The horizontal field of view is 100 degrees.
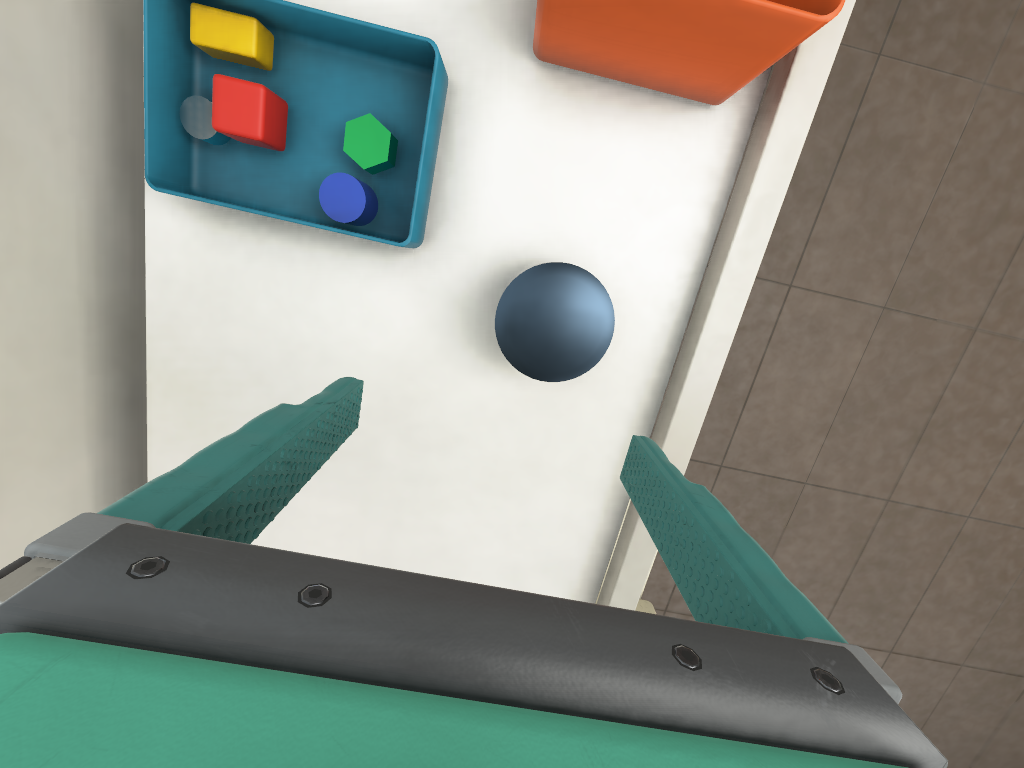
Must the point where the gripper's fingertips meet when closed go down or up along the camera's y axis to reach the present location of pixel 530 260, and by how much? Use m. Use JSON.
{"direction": "up", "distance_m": 0.132}

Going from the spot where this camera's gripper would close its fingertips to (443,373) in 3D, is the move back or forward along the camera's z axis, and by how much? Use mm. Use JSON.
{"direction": "forward", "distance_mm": 204}

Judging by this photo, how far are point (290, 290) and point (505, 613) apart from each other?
1.301 feet

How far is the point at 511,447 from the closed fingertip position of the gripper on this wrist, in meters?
0.23

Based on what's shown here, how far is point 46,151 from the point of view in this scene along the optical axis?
324 mm

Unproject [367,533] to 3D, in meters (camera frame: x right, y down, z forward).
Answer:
(-0.154, 0.159, 0.458)

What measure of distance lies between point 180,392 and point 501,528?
34.3 centimetres

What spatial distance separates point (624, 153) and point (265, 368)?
0.38 meters

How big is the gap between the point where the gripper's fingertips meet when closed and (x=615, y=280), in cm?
23.7

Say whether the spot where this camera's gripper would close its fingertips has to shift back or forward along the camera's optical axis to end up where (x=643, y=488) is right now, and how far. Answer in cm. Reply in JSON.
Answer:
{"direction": "back", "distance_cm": 2.4}

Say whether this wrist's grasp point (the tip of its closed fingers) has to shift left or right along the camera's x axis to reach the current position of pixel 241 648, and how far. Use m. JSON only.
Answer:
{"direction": "left", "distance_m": 0.027}

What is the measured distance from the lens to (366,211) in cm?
34.4

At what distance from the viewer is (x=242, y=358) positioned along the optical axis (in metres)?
0.41

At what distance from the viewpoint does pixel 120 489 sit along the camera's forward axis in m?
0.46

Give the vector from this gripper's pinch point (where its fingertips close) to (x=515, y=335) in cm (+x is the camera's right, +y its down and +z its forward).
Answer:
(1.0, -5.9, 11.6)

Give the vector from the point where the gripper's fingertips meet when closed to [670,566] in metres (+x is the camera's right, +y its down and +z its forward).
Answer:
(0.062, 0.040, -0.059)

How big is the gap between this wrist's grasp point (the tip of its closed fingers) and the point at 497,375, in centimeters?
20.7

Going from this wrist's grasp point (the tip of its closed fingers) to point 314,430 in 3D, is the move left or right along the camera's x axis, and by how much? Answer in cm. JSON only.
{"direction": "left", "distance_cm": 6.0}

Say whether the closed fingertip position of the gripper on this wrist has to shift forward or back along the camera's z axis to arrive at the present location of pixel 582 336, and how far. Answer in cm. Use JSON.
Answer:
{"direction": "forward", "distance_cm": 11.6}

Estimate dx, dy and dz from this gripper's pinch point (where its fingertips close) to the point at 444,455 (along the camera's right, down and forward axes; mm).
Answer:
(-60, 50, 227)
